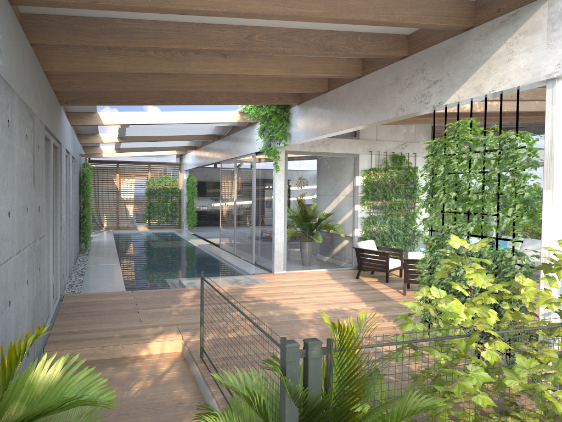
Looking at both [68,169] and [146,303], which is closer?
[146,303]

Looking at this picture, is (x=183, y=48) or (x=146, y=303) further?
(x=146, y=303)

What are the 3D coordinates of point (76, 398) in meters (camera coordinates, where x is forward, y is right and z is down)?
(2.12, -0.89, 0.82)

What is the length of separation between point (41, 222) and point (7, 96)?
2134mm

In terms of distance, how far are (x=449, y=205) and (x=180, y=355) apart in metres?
3.50

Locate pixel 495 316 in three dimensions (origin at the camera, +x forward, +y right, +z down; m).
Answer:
(3.18, 1.40, 0.69)

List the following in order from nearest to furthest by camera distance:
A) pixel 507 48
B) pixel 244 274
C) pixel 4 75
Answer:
pixel 4 75 → pixel 507 48 → pixel 244 274

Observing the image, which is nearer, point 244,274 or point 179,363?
point 179,363

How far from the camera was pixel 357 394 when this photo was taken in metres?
2.69

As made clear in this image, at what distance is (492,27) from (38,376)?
464 cm

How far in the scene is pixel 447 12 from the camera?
4743 mm

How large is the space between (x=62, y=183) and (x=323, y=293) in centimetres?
470

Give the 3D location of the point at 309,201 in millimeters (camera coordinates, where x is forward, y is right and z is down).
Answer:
(10791, 639, -213)

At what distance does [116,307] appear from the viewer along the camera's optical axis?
722 cm

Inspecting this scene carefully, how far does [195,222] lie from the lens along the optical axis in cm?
2128

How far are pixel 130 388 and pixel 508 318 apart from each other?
345cm

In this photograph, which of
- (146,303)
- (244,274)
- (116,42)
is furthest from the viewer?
(244,274)

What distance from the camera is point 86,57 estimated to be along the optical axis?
5.72 metres

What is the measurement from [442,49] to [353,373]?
3.95 m

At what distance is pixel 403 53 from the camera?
589 cm

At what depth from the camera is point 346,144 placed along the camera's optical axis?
11.0 meters

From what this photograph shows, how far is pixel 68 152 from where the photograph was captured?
9.51 metres

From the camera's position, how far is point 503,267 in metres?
4.54
